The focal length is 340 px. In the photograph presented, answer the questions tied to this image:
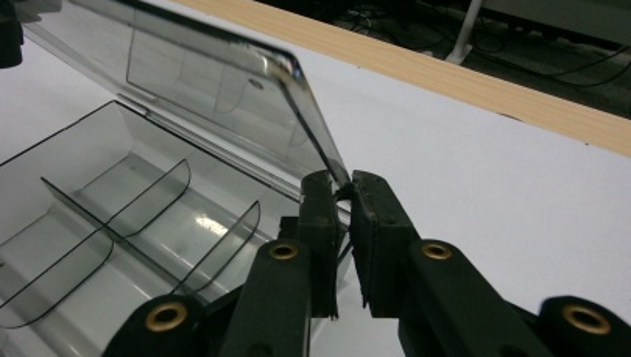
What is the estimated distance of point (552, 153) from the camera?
26.0 centimetres

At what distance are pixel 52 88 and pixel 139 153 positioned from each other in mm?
132

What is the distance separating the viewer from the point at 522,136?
0.272 m

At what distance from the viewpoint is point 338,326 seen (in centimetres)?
17.5

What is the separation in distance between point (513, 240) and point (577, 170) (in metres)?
0.091

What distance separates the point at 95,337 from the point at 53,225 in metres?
0.083

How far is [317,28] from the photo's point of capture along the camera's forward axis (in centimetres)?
42.5

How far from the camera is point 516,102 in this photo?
34.0cm

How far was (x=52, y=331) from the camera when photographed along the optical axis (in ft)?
0.551

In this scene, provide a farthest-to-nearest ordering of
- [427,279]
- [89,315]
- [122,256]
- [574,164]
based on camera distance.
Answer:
1. [574,164]
2. [122,256]
3. [89,315]
4. [427,279]

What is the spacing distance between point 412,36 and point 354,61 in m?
1.414

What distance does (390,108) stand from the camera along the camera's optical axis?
292mm

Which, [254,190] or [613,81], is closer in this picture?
[254,190]

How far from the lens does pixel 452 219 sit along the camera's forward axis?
22.1 cm

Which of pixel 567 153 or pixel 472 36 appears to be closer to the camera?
pixel 567 153

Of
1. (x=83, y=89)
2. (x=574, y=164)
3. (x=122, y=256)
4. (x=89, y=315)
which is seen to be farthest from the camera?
(x=83, y=89)

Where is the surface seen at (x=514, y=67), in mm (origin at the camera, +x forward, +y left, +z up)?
(1476, -870, 483)

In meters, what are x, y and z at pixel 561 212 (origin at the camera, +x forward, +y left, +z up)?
(0.226, -0.164, -0.023)

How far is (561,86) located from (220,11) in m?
1.493

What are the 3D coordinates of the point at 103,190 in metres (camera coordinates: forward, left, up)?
(0.225, 0.143, -0.008)

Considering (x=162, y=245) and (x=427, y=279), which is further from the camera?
(x=162, y=245)

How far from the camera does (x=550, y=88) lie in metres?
1.389

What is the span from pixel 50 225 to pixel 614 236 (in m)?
0.355
